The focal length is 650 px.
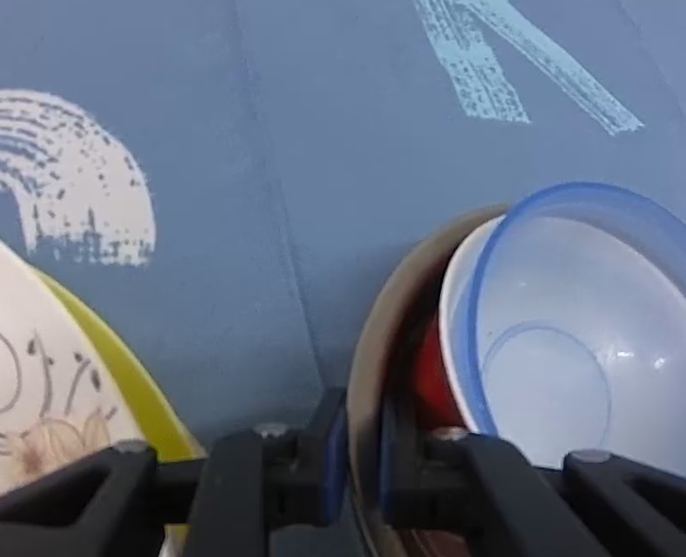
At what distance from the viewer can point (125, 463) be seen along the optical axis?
9.8 centimetres

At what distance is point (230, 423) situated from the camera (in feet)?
0.596

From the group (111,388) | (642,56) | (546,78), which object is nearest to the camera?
(111,388)

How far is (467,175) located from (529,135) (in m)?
0.047

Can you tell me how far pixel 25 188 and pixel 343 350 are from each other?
115mm

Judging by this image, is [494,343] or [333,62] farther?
[333,62]

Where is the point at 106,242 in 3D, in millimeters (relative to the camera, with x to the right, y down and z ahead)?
(-74, -11, 192)

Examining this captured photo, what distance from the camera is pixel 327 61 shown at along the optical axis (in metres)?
0.255

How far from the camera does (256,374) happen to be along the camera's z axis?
0.626ft

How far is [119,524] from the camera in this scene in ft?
0.263

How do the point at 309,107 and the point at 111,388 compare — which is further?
the point at 309,107

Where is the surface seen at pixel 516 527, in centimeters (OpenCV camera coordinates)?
(2.1, 3.1, 7.4)

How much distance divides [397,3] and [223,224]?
0.152 m

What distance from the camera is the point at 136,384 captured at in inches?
6.14

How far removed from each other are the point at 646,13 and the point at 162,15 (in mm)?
319

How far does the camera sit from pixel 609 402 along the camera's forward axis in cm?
17.1

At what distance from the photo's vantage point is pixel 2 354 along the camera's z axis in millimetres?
141
